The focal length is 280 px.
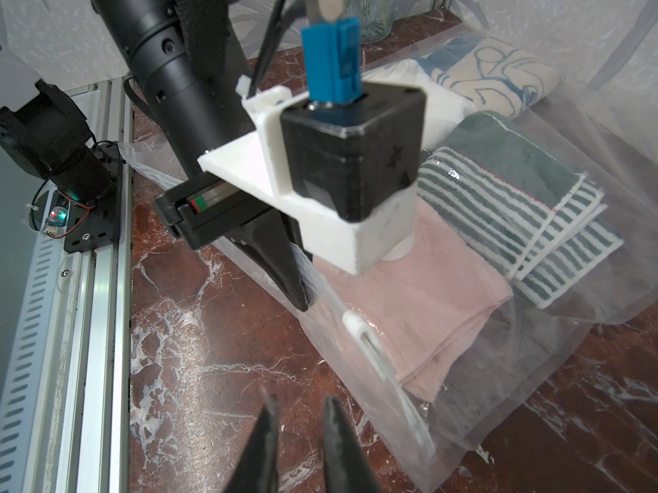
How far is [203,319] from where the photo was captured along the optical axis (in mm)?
308

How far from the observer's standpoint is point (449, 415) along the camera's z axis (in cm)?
26.9

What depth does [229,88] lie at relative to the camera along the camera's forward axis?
0.433ft

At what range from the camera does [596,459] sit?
0.846 ft

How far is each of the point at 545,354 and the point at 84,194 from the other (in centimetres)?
58.7

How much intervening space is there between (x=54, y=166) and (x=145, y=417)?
298 millimetres

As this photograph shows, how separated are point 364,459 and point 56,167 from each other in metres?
0.445

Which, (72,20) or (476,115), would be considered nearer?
(476,115)

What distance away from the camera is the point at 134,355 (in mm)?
286

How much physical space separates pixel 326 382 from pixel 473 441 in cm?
13.7

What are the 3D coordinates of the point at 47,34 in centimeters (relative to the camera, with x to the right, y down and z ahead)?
(-52.0, -36.5, 46.0)

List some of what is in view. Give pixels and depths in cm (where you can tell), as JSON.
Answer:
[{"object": "white slider clip", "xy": [354, 320]}, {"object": "pink folded towel", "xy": [427, 290], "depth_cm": 28.6}]

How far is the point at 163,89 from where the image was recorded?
0.412 ft

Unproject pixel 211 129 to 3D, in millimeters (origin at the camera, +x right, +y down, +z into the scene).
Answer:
(-58, -54, 131)

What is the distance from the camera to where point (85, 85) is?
1.767 ft

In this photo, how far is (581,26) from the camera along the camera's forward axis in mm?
482

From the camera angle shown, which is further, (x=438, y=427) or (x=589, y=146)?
(x=589, y=146)

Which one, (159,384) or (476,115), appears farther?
(476,115)
